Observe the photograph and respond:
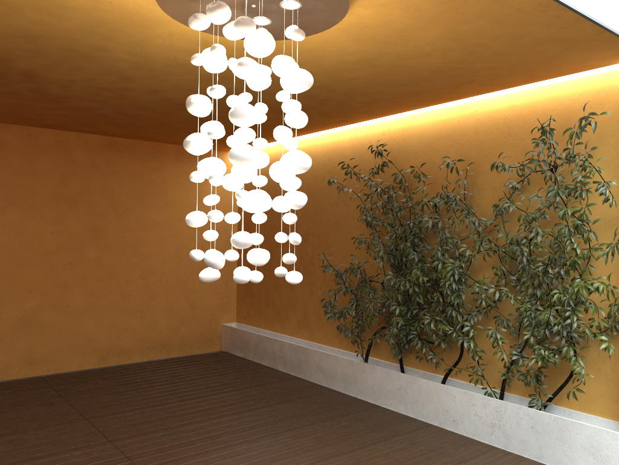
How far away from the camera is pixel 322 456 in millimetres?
4200

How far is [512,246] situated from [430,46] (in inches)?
70.9

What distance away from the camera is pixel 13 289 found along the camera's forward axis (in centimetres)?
632

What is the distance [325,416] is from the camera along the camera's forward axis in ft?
16.8

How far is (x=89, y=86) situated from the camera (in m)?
4.64

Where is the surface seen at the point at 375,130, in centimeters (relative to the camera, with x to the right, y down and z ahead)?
(73, -113, 594)

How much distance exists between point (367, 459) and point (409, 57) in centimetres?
302

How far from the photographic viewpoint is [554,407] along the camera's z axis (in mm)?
4296

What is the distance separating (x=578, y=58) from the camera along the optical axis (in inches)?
148

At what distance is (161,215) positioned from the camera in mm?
7450

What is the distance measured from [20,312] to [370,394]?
4.21m

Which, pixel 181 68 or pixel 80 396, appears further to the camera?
pixel 80 396

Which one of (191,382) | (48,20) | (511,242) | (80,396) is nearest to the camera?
(48,20)

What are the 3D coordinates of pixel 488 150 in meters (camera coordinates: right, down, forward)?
(1.61, -0.74, 4.82)

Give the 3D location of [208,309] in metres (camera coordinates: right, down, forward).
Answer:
(-1.49, 1.13, 7.91)

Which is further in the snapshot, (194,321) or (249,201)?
(194,321)

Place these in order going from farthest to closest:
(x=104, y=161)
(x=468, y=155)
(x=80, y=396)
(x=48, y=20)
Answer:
(x=104, y=161), (x=80, y=396), (x=468, y=155), (x=48, y=20)

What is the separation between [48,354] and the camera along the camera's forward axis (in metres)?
6.56

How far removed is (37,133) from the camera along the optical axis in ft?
21.2

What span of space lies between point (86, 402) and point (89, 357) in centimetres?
151

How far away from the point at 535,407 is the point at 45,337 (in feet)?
18.1

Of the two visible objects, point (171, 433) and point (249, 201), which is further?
point (171, 433)

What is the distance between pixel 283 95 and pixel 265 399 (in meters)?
3.67
